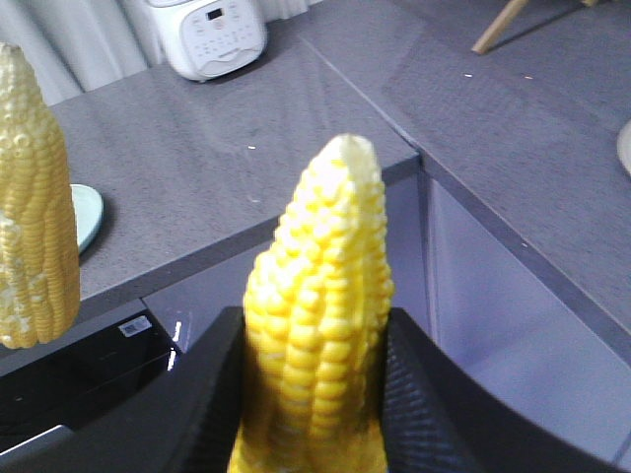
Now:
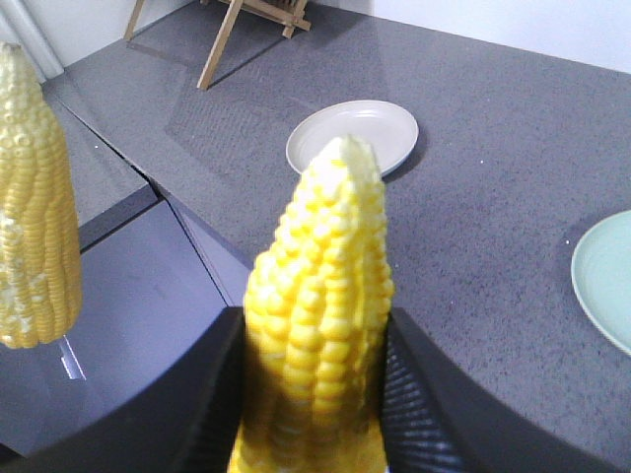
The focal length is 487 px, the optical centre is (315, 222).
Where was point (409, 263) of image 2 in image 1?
[558, 182]
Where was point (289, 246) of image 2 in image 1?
moved
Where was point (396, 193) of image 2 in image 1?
[534, 125]
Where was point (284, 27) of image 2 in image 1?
out of view
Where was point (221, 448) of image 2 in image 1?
on the gripper
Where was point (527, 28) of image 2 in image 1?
out of view
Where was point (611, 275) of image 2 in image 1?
out of view
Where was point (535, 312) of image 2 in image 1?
out of view
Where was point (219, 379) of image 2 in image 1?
on the gripper
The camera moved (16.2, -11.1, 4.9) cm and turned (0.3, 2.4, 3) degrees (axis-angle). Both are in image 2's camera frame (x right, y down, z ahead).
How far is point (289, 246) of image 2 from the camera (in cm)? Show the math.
In image 1: it moved, so can't triangulate
Depth ≈ 10.2 cm
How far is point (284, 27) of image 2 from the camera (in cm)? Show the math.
In image 1: out of view, so can't triangulate
Depth ≈ 113.3 cm
